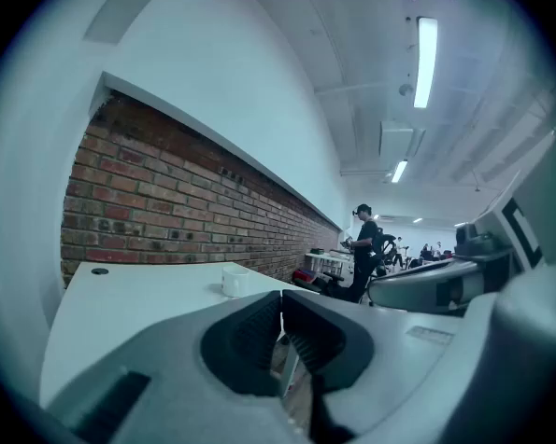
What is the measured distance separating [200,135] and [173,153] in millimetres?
190

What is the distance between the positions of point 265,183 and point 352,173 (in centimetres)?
321.2

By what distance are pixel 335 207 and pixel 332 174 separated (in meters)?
0.787

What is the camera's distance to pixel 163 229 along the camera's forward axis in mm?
545

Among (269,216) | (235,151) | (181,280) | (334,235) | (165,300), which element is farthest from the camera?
(334,235)

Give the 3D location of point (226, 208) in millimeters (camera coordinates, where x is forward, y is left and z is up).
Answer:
(853, 322, 86)

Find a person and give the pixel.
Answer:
[363,248]

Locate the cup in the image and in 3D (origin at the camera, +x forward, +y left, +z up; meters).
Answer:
(234, 282), at (0.429, 0.144, -0.198)

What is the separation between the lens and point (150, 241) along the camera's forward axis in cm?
49.8

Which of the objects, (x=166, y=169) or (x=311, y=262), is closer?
(x=166, y=169)

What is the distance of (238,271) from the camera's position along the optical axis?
1.656 feet

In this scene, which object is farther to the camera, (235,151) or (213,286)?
(235,151)

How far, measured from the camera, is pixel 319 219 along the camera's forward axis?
2.512 meters

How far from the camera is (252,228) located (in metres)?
1.068

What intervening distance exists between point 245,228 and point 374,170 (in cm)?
370.6

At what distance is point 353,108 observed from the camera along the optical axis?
180.1 centimetres

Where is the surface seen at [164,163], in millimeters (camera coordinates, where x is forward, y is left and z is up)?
(522, 519, 273)

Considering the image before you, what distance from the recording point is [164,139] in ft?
1.637

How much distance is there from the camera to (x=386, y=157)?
236.9cm
